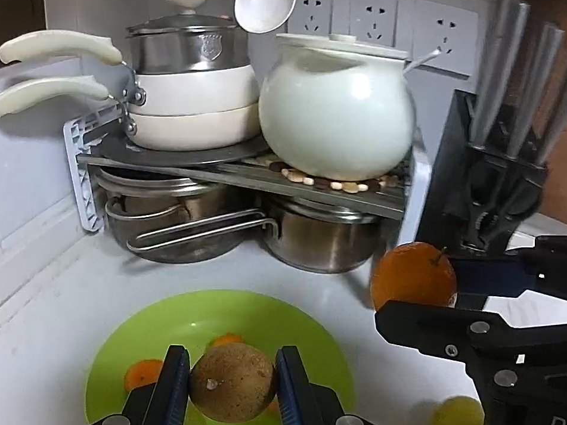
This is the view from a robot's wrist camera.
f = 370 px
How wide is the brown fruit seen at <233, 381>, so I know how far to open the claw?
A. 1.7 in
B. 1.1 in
B. 1.1 in
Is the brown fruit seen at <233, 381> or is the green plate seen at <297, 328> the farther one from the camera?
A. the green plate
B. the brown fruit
A. the green plate
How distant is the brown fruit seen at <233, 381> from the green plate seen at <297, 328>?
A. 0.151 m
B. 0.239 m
B. 0.239 m
